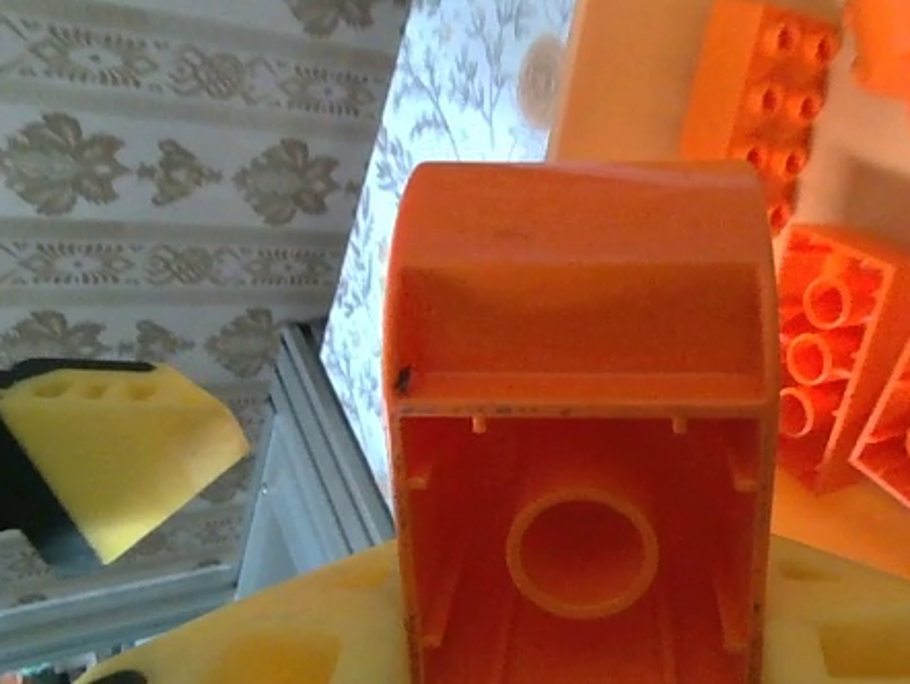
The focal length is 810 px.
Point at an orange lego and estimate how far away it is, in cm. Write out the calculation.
Position in the image: (579, 361)
Edges: (392, 458), (773, 458)
Size in pixels = 773 - 392 = 381 px
Real size: about 3.1 cm
Distance from the camera = focal length * real size / size in pixels = 810 * 3.1 / 381 = 6.6 cm
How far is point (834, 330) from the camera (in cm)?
20.4
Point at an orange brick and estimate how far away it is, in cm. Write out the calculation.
Position in the image: (762, 66)
Edges: (691, 98), (810, 128)
Size in pixels = sqrt((810 - 691)^2 + (128 - 98)^2) = 123 px
Real size: about 3.5 cm
Distance from the camera = focal length * real size / size in pixels = 810 * 3.5 / 123 = 23.0 cm
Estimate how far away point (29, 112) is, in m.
0.45
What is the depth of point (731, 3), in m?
0.21
